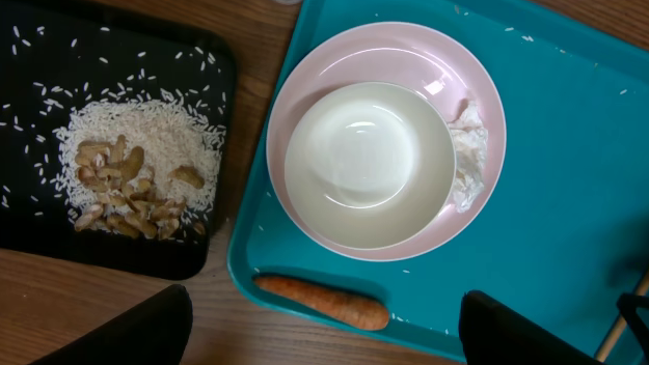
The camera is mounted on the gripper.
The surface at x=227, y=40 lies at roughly 0.259m from the camera.
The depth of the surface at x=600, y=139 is 0.285m.
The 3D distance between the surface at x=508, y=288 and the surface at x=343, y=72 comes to 0.253m.
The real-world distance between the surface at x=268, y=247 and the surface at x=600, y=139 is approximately 0.302m.
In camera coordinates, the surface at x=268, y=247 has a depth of 0.301m.
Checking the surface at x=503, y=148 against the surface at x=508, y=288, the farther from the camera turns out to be the surface at x=508, y=288.
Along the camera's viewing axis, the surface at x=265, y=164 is 0.276m out.
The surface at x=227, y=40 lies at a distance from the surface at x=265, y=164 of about 0.099m.
